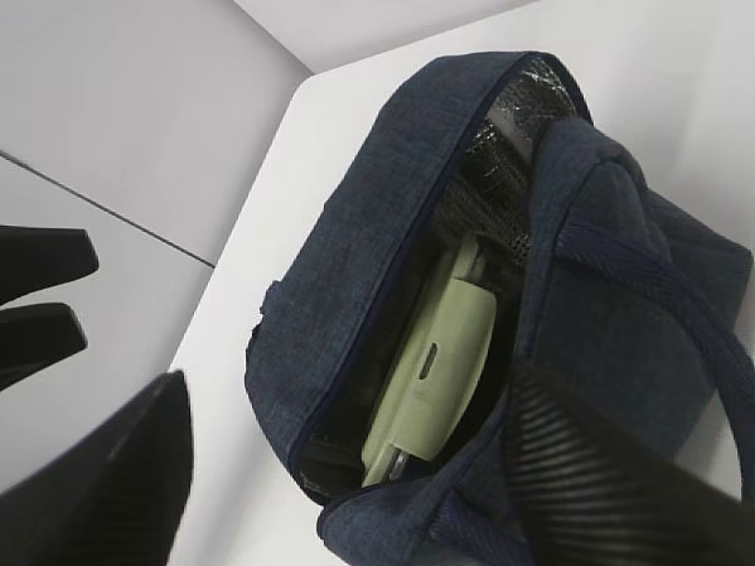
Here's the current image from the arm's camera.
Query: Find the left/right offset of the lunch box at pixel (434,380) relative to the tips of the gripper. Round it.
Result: Right 4 cm
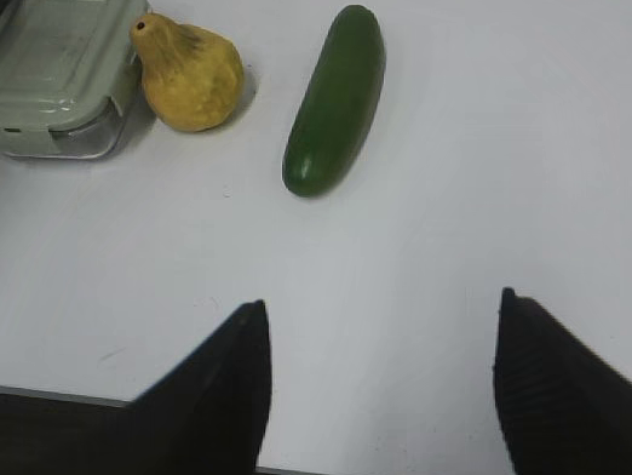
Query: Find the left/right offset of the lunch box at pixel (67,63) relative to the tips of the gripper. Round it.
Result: Left 20 cm
